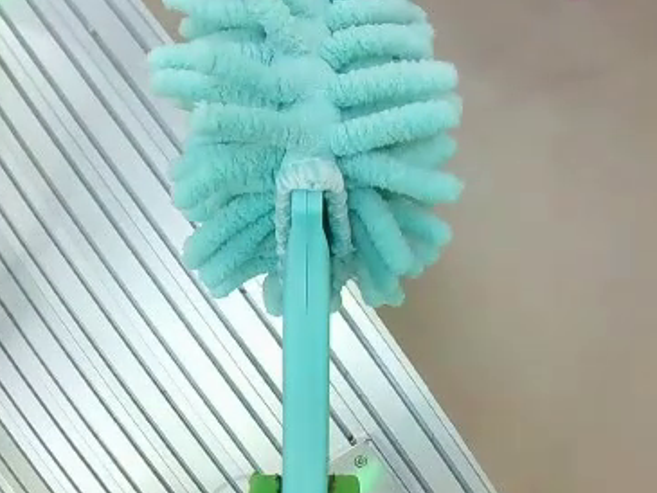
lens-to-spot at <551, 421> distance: 15 inches
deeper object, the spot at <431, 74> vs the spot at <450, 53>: the spot at <450, 53>
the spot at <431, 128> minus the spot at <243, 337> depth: -16 inches
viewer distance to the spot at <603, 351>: 15 inches
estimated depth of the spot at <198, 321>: 22 inches
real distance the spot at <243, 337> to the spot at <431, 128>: 17 inches
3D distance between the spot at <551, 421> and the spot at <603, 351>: 2 inches
